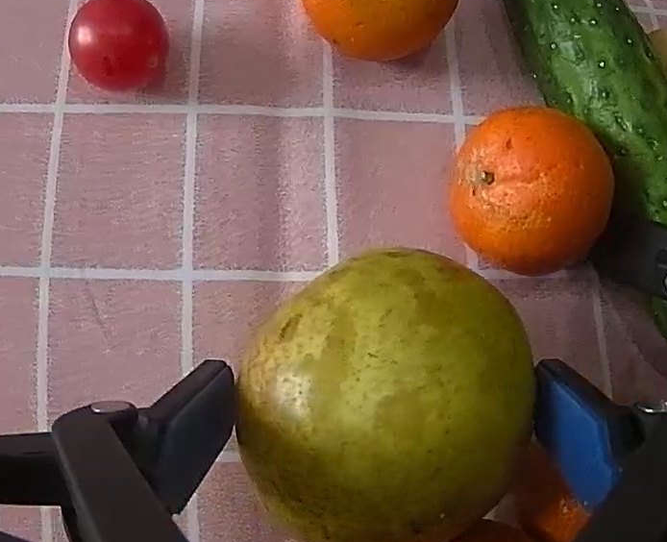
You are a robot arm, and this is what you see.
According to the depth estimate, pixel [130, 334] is 18.1 cm from the camera.
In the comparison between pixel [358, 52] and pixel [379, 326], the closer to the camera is pixel [379, 326].
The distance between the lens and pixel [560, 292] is 20.1 cm.
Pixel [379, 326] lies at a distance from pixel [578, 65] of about 10.7 cm.
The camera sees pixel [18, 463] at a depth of 9.1 cm.
